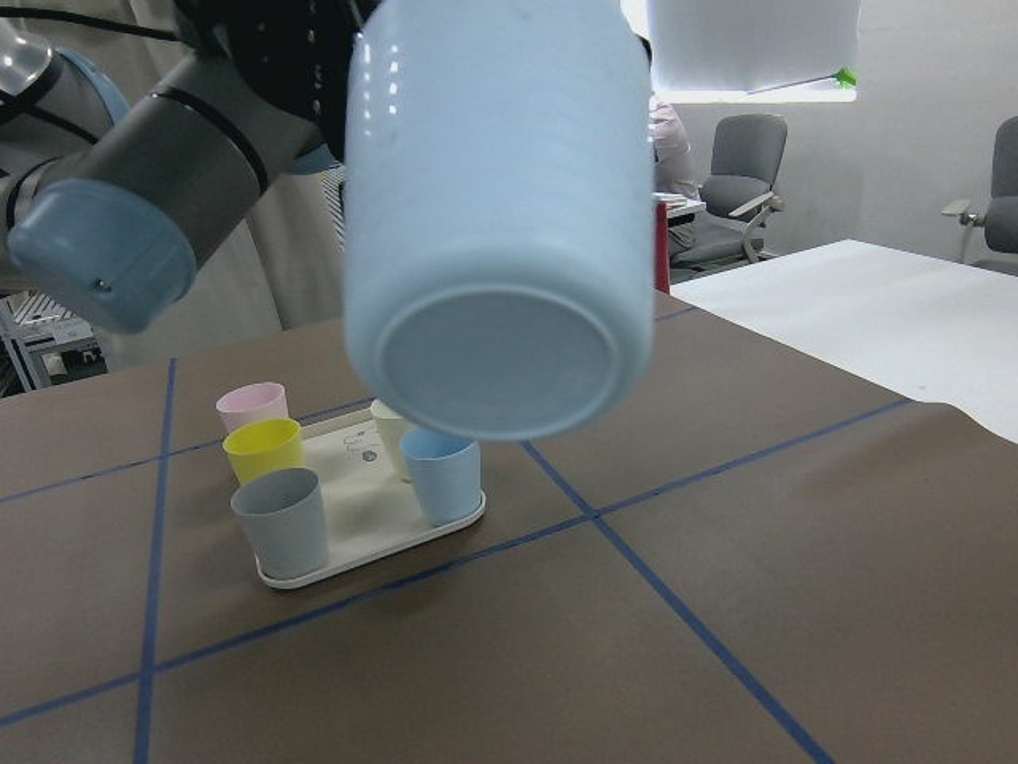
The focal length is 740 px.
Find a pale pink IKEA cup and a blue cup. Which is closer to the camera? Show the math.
Pale pink IKEA cup: at (256, 401), depth ≈ 88.1 cm
Blue cup: at (442, 462), depth ≈ 67.2 cm
Depths: 67.2 < 88.1
Closer to the camera: blue cup
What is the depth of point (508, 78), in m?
0.170
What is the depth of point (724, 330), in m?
1.067
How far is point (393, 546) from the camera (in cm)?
68.2
